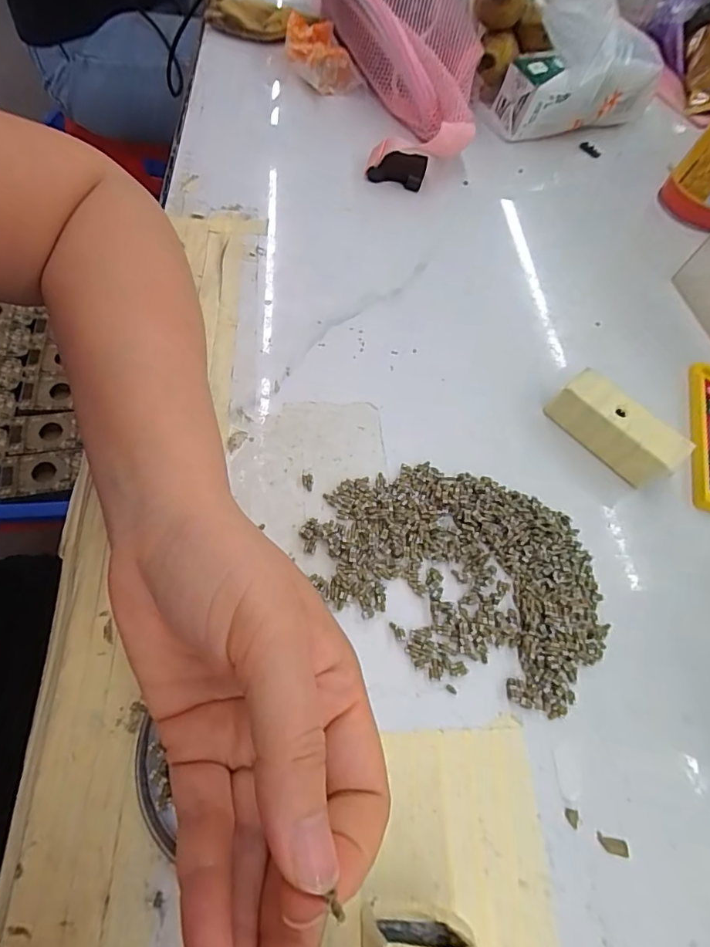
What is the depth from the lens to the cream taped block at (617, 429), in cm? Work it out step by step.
Opposite edges: (560, 389), (672, 474)
True size across the line of sight ≈ 7.7 cm
Size in the image = √((672 − 560)² + (474 − 389)²) = 141 px
Focal length ≈ 490 px
Depth = focal length × true size / size in the image = 490 × 7.7 / 141 = 26.8 cm
